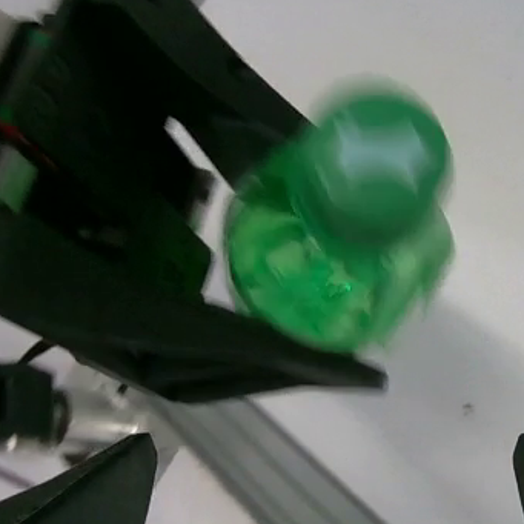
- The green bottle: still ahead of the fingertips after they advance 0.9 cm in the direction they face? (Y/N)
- Y.
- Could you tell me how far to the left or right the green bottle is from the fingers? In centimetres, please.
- 0.7 cm to the right.
